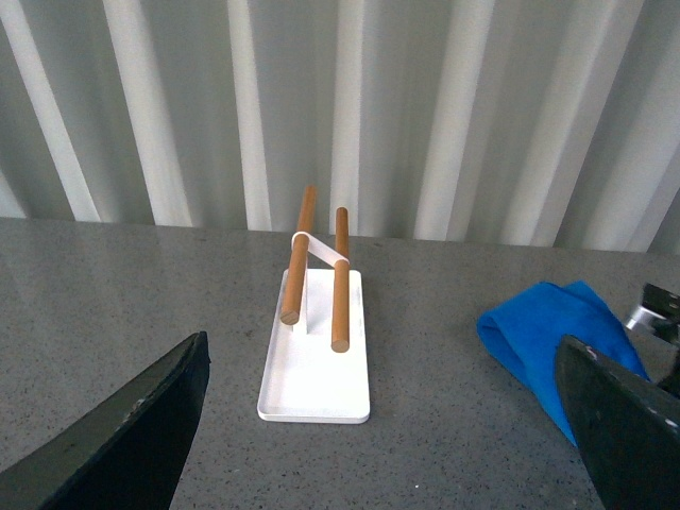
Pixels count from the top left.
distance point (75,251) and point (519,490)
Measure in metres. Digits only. 0.667
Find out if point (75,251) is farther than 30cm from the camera yes
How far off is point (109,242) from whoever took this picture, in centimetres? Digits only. 67.7
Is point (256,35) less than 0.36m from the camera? no
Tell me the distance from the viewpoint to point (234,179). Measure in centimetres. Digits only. 71.0
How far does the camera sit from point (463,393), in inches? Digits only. 17.3
